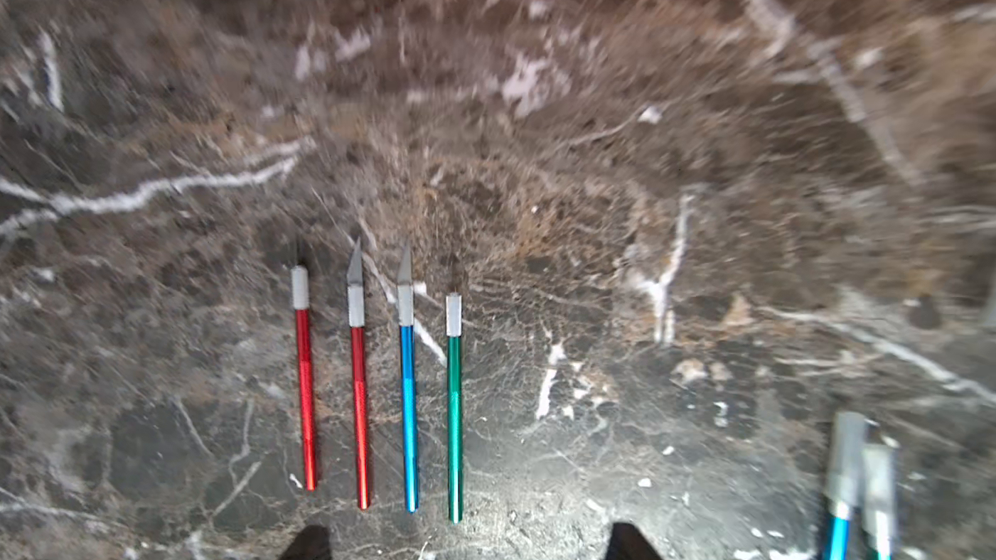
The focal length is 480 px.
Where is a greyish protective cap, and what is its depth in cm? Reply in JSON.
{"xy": [849, 426], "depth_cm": 22.8}
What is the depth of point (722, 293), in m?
0.240
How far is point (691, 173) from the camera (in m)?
0.238
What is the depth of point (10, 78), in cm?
27.7
